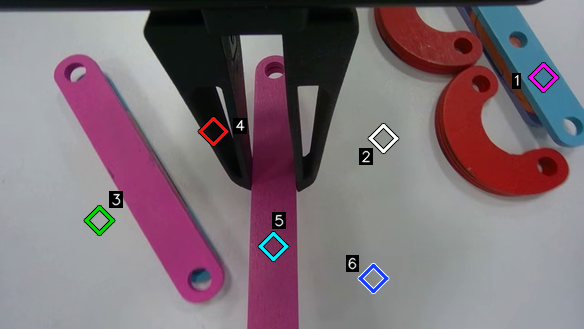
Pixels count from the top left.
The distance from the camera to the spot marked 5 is 4.3 inches.
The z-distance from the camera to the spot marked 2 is 5.9 inches.
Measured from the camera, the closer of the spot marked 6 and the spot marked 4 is the spot marked 4.
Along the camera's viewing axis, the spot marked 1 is 5.7 inches out.
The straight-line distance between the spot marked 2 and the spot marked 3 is 5.6 inches.
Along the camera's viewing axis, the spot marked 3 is 5.3 inches out.
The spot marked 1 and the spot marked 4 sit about 6.4 inches from each other.
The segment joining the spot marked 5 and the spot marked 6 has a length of 2.2 inches.
